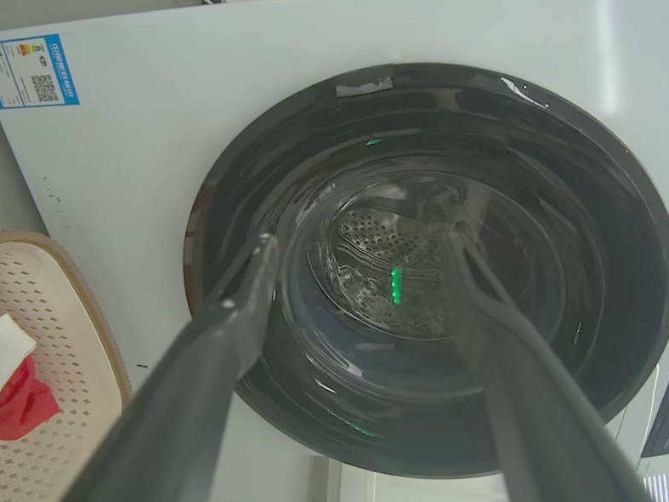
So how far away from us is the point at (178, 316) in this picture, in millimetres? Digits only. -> 569
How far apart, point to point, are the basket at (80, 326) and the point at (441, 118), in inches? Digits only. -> 16.7
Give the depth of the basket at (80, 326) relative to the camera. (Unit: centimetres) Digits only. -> 46.5
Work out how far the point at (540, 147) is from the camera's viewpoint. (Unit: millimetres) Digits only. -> 329
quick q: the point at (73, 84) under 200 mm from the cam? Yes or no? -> No.
